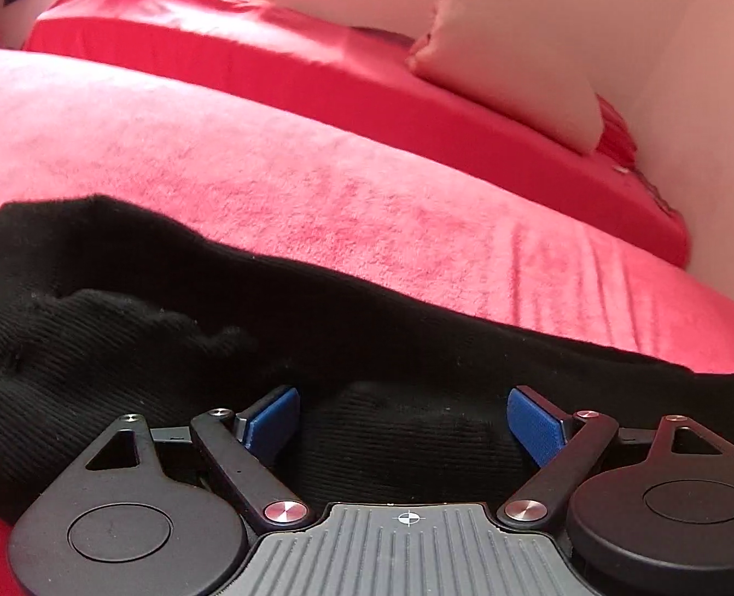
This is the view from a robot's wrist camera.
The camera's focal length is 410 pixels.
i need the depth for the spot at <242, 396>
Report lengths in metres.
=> 0.135 m
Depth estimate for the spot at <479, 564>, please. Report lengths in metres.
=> 0.049 m
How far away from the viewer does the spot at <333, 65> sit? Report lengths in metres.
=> 0.675 m
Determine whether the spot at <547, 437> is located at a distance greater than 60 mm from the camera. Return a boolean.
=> true
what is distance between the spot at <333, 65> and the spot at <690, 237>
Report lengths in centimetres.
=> 113.2 cm
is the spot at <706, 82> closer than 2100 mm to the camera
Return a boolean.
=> true
